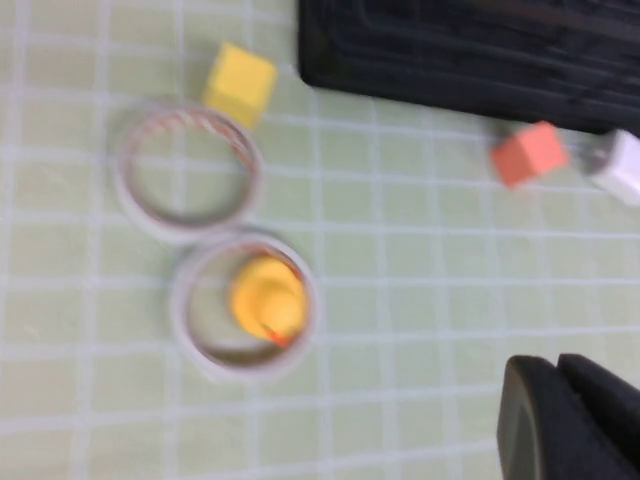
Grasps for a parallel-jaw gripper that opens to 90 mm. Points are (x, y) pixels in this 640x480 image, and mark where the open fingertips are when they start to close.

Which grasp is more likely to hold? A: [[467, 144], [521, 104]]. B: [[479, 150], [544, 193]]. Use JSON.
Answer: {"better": "B", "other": "slips"}

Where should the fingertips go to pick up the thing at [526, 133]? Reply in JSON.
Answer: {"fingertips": [[509, 121], [532, 203]]}

